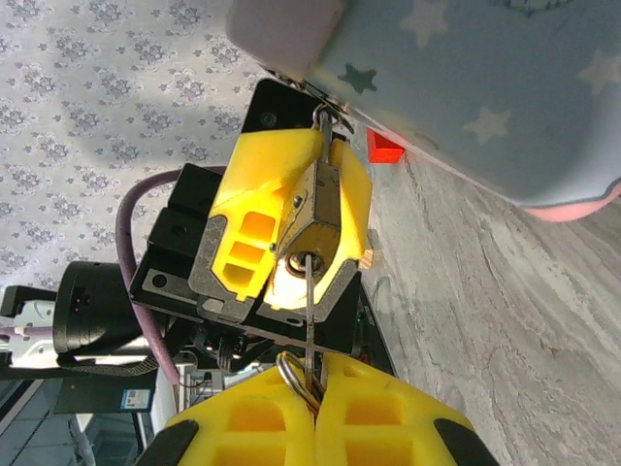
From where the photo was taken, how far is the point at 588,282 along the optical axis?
0.142 meters

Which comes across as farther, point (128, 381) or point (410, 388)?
point (128, 381)

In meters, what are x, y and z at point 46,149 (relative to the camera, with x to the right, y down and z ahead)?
(-0.497, -0.158, 0.702)

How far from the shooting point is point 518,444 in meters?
0.184

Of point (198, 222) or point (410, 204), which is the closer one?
point (198, 222)

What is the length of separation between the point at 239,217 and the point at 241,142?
0.028m

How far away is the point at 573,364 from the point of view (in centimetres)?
14.9

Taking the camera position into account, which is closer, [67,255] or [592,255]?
[592,255]

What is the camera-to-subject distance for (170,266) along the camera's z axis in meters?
0.169

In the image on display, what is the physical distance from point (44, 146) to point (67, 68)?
0.152 m

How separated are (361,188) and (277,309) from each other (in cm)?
5.7

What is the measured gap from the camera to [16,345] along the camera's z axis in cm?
34.1

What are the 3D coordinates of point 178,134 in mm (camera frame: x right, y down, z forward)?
(-249, -185, 704)

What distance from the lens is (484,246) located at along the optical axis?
0.218 meters

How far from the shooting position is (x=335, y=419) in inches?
2.51

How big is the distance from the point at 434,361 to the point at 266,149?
0.782 ft

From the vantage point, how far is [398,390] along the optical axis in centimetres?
7.3

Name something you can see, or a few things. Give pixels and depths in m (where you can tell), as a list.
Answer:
- small ring (293,376)
- key (308,311)
- padlock (316,217): 0.092 m
